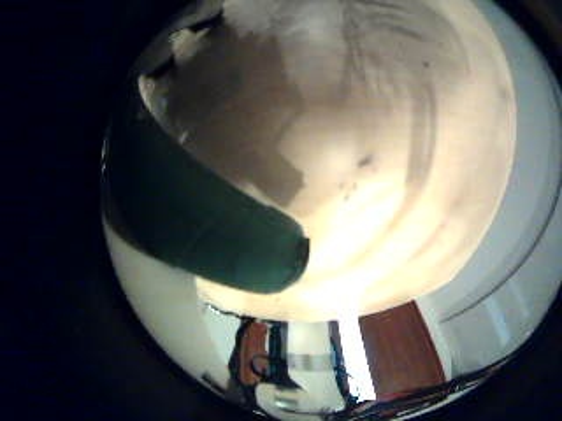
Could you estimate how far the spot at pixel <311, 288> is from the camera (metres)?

approx. 0.098 metres

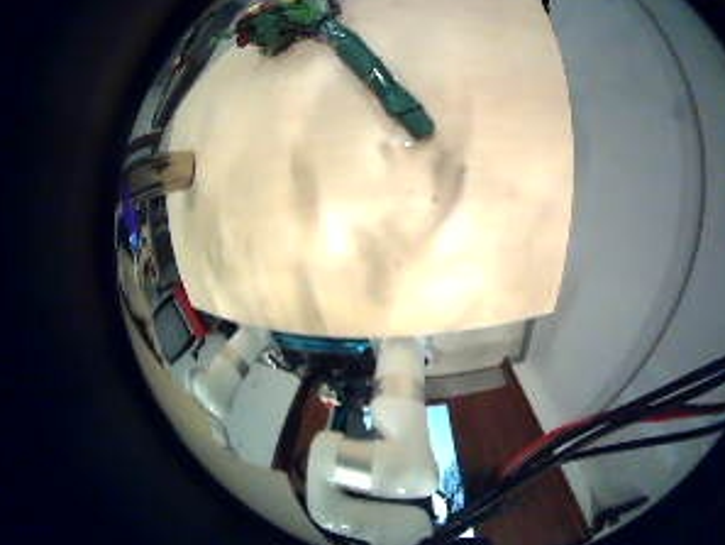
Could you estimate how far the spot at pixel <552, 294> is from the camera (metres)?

approx. 0.237 metres

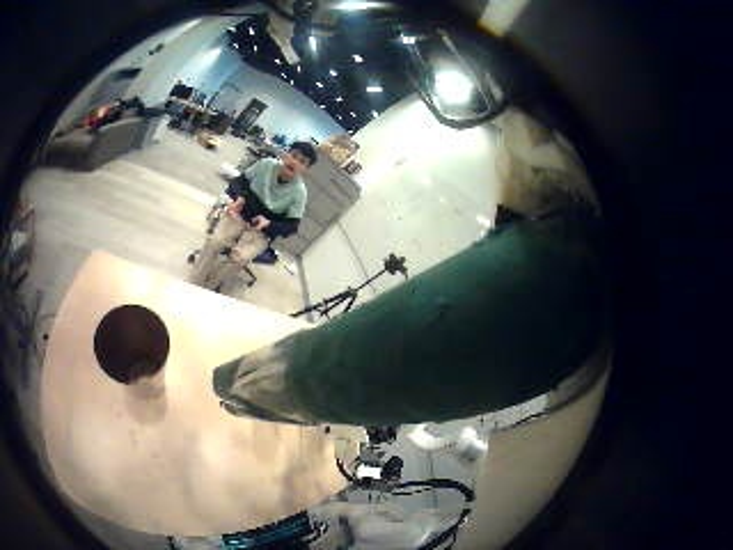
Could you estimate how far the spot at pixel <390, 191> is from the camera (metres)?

approx. 1.593 metres

